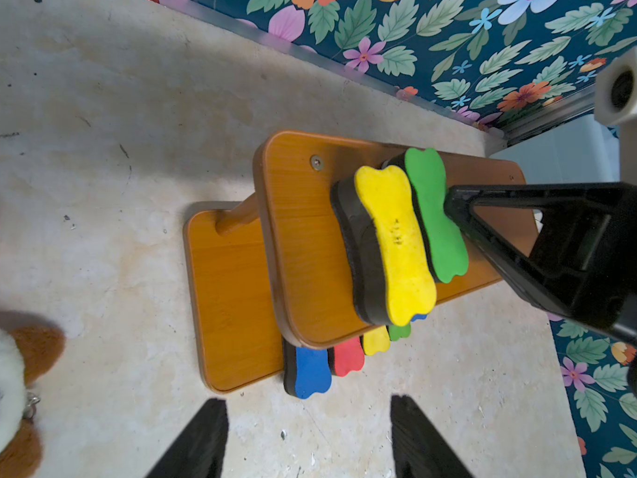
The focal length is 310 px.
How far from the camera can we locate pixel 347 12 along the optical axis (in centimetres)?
36.6

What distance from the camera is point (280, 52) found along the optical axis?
353 millimetres

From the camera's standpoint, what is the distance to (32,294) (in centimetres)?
19.1

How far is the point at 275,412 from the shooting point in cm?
27.0

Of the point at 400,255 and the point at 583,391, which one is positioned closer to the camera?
the point at 400,255

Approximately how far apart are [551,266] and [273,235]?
12.9 cm

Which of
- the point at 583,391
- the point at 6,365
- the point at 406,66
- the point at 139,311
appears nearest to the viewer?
the point at 6,365

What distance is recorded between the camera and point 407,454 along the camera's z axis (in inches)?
3.19

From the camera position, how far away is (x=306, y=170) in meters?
0.15

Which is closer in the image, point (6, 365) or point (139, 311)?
point (6, 365)

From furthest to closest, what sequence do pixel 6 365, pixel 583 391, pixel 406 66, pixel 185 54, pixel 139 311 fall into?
pixel 583 391 > pixel 406 66 > pixel 185 54 > pixel 139 311 > pixel 6 365

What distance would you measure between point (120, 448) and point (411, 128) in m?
0.49

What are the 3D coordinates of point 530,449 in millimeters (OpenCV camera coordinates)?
(345, 320, 514)

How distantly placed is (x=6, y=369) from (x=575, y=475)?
2.793 ft

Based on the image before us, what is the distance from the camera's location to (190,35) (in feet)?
0.95

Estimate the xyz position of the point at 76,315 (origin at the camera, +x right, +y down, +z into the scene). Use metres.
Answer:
(-0.158, 0.046, 0.202)

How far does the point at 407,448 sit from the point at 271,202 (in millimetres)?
97

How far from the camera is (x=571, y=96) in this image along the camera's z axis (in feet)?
2.07

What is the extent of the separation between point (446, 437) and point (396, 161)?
1.226ft

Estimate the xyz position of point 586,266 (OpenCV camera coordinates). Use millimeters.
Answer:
(115, 11, 135)

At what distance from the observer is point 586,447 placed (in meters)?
0.66

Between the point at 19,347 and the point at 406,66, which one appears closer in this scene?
the point at 19,347

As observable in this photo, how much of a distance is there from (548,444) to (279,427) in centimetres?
55.1
